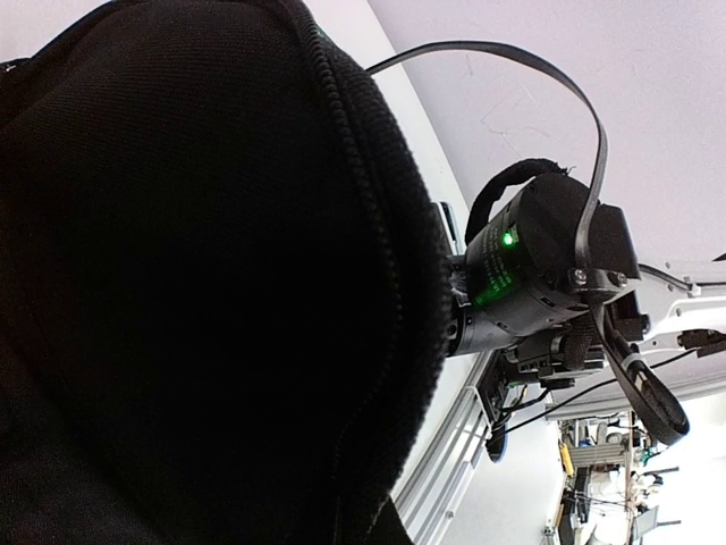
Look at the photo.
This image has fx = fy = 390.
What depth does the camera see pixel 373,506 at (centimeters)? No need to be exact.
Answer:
I'd estimate 6 centimeters.
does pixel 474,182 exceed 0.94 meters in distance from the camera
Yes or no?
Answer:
No.
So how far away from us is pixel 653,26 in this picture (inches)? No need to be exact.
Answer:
Depth: 16 inches.
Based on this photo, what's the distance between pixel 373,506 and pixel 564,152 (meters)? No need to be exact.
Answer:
Close to 0.68 meters.
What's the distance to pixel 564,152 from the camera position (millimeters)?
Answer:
Somewhere near 586 millimeters.
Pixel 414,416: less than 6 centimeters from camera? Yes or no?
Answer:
No.
